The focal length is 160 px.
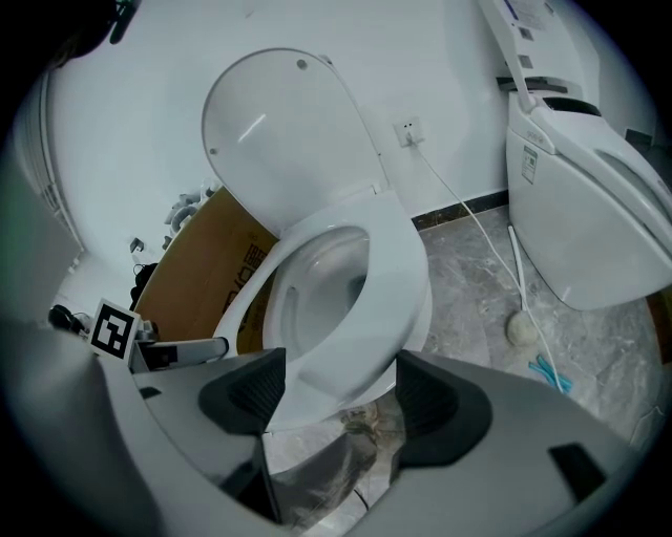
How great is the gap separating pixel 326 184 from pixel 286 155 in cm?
10.8

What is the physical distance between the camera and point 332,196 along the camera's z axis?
35.8 cm

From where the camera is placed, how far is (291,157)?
289mm

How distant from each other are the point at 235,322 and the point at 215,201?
0.397 m

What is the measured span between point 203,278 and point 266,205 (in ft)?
0.827

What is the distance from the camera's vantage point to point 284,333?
335 mm

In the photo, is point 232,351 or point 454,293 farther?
point 454,293

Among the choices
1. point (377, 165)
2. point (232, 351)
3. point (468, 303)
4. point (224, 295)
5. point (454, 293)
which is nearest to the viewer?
point (232, 351)

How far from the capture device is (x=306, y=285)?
0.448 m

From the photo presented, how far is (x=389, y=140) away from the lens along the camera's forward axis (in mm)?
419

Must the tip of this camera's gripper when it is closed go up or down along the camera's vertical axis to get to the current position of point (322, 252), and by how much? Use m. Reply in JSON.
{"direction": "up", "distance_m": 0.111}

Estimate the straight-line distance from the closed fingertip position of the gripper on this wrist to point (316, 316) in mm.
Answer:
327

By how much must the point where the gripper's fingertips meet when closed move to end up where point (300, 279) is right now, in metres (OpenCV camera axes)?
(-0.098, -0.032, 0.331)

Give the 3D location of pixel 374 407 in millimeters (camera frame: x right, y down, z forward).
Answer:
(120, 451, 424)

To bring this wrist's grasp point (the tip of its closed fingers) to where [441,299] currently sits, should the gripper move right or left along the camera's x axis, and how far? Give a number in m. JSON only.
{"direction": "right", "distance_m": 0.384}

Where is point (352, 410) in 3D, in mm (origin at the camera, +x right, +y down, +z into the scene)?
(45, 444, 410)

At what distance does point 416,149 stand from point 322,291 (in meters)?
0.575

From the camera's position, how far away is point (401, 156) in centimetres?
45.9

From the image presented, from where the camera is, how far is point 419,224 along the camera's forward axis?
2.266 ft

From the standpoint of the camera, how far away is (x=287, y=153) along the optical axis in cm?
28.2

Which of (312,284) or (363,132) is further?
(312,284)

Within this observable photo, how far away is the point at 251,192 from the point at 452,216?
81.1cm

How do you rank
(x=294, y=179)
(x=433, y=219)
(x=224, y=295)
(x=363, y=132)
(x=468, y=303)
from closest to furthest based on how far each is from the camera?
1. (x=363, y=132)
2. (x=294, y=179)
3. (x=224, y=295)
4. (x=468, y=303)
5. (x=433, y=219)

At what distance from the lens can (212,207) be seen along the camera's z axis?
14.98 inches

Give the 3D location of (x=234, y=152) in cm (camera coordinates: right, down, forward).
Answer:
(-23.7, -27.5, 27.3)

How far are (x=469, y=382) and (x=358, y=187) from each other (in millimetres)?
374
